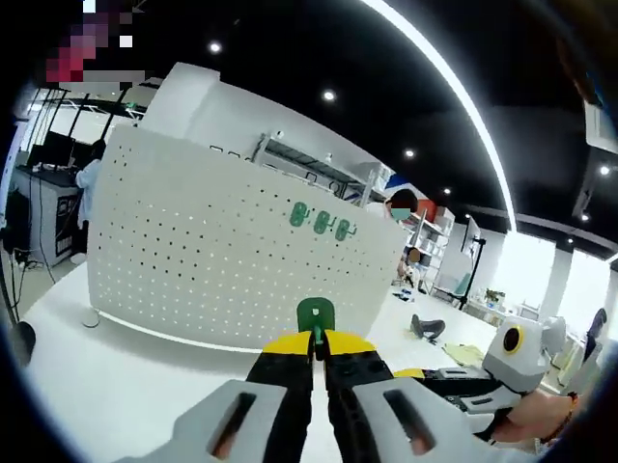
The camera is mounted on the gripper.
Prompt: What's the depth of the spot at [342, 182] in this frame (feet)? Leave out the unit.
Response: 10.5

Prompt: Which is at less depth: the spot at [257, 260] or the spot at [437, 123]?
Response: spot at [257, 260]

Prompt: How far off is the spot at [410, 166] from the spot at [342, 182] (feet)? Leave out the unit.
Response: 5.3

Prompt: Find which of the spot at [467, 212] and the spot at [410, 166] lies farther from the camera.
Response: spot at [467, 212]

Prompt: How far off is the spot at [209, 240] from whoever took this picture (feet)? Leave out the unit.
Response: 1.0

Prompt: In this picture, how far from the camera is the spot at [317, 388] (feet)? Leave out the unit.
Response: 1.1

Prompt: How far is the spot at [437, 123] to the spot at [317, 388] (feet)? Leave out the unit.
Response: 10.3

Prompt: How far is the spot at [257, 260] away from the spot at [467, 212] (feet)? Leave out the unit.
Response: 19.1

